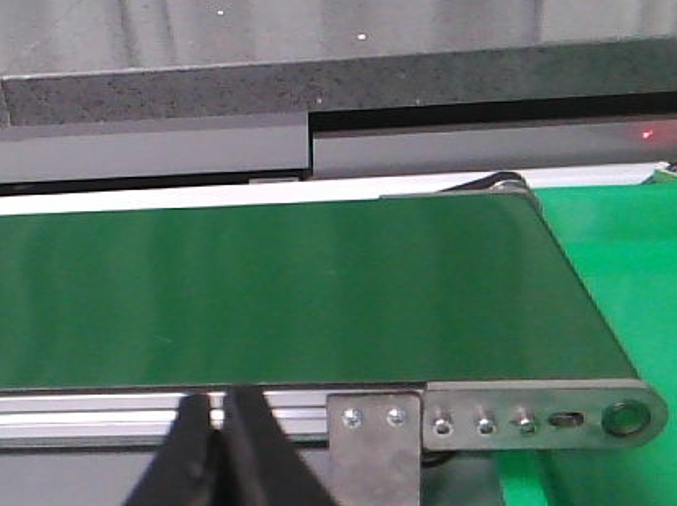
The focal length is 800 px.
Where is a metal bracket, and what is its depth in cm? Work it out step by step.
Location: (374, 426)
Endpoints: (331, 463), (420, 463)
Apparent size = 420 − 331 = 89 px
Physical size ≈ 3.2 cm
Distance from the camera = focal length × physical size / apparent size = 800 × 3.2 / 89 = 28.8 cm
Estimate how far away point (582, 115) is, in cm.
58.9
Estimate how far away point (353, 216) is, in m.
0.405
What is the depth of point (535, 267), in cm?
35.0
